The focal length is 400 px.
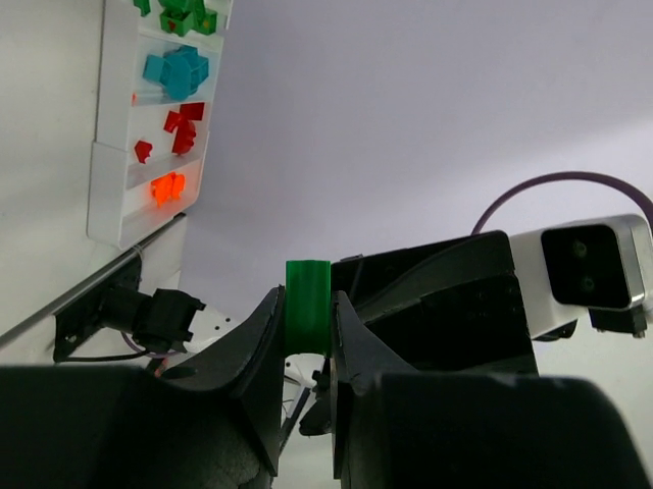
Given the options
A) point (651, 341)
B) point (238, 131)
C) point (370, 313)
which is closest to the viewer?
point (370, 313)

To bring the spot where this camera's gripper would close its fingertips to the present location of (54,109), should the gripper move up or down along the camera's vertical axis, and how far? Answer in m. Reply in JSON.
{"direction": "up", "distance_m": 0.152}

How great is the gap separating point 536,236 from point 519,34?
23.57 inches

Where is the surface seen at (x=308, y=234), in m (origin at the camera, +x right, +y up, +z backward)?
(-0.034, 0.025, -0.827)

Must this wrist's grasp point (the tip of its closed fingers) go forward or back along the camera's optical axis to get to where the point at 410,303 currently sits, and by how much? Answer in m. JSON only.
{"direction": "forward", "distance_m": 0.037}

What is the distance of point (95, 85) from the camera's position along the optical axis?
43.3 centimetres

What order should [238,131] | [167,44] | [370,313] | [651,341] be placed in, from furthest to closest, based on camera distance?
[651,341] → [238,131] → [167,44] → [370,313]

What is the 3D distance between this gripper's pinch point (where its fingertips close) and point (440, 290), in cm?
7.7

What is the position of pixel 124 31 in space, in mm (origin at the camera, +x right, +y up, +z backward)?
(-210, 227, -414)

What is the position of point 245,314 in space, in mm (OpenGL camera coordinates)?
(-183, -155, -919)

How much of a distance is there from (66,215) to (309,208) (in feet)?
1.452

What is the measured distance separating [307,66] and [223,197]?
300 mm

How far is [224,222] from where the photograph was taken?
2.742ft

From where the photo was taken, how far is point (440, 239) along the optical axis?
80.2cm

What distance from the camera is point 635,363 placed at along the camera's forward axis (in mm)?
892

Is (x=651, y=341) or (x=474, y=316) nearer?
(x=474, y=316)

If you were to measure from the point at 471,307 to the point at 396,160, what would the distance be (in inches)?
22.93

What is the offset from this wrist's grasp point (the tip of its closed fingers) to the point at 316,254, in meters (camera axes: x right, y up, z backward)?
(-0.012, 0.003, -0.693)

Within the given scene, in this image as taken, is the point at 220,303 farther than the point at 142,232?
Yes

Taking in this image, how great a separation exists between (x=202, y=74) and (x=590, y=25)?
0.625m

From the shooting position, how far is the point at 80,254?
506 millimetres

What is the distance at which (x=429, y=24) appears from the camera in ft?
2.168

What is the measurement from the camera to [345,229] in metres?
0.815

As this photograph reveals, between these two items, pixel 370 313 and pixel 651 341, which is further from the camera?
pixel 651 341

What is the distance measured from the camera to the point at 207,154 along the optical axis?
78.2 centimetres

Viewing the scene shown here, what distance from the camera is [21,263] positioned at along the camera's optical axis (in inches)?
15.95
